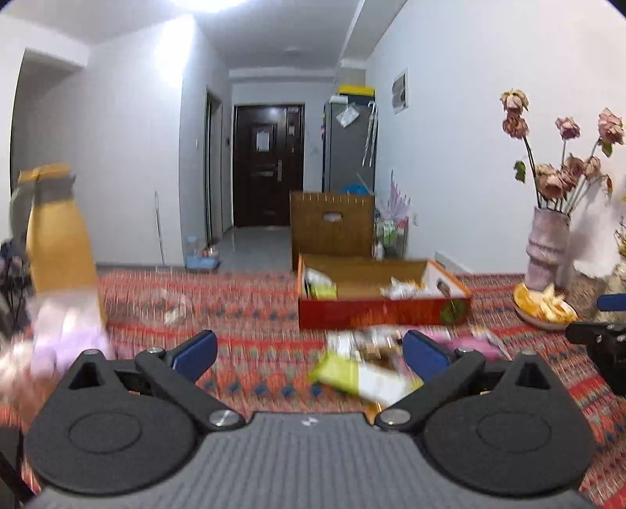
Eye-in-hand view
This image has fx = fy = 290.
Depth to the spot at pixel (124, 311), please. Report lengths in m. Format: JSON
Answer:
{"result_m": 0.51}
Depth to the spot at pixel (112, 220), please. Report lengths in m. Format: JSON
Answer:
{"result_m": 2.52}
depth from camera for the spot at pixel (360, 202)
Report lengths in m. Format: JSON
Answer:
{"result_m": 1.31}
need distance the spot at pixel (205, 226) to the spot at pixel (124, 311)
Report lengths in m. Format: JSON
Answer:
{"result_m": 3.11}
